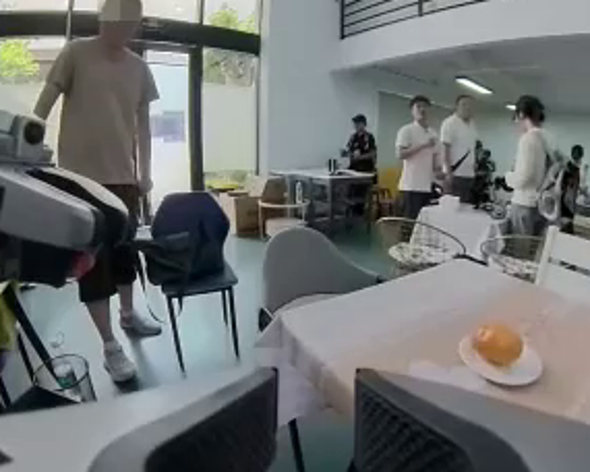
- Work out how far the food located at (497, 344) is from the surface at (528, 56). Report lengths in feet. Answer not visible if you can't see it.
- Somewhere around 14.7 ft.
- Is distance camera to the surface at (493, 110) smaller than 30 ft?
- yes
